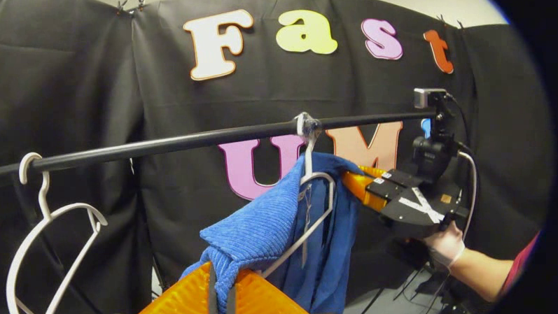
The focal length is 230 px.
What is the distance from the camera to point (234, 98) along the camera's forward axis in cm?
73.6

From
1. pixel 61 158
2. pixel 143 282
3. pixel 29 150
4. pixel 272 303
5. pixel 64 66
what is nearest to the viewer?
pixel 272 303

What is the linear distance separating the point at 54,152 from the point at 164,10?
29.46 inches

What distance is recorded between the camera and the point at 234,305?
0.083m

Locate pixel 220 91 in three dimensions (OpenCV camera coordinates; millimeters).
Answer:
(-194, -259, 725)

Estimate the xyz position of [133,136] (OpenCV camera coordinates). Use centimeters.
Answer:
(-50.0, -8.8, 65.3)

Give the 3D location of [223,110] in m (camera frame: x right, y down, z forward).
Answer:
(-0.185, -0.186, 0.739)

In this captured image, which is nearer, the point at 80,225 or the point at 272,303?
the point at 272,303

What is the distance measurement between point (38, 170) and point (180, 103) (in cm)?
63.1

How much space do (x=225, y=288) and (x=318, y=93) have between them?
0.768 metres

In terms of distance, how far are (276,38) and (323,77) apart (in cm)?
23.3

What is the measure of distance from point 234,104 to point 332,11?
61.5 centimetres

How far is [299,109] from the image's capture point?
0.769 meters

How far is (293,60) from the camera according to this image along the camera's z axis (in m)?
0.733

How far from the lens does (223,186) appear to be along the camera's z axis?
2.587 feet

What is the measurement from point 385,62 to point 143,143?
0.928 meters

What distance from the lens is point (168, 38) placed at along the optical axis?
662 mm

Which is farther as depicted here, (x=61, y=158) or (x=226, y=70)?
(x=226, y=70)

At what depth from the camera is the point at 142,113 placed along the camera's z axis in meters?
0.689

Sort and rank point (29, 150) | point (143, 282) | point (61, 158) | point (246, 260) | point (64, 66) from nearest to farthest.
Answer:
point (246, 260) → point (61, 158) → point (29, 150) → point (64, 66) → point (143, 282)

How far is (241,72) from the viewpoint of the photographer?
721 millimetres

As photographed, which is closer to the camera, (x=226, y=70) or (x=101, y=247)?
(x=101, y=247)

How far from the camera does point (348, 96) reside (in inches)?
30.79
